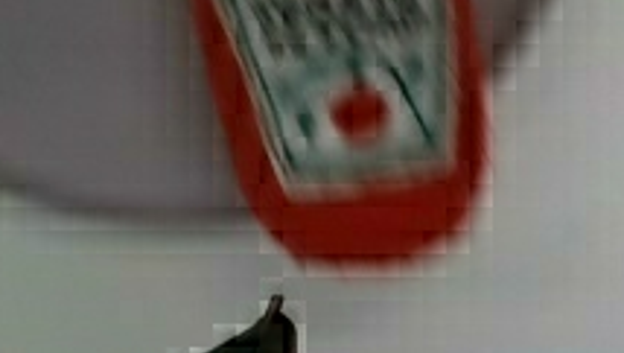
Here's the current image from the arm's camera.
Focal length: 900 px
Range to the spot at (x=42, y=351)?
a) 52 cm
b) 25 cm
b)
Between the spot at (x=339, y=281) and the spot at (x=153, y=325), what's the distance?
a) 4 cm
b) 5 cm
b)
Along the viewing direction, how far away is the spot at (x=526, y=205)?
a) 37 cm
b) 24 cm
b)
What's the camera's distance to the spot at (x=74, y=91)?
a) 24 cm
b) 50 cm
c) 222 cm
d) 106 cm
a)
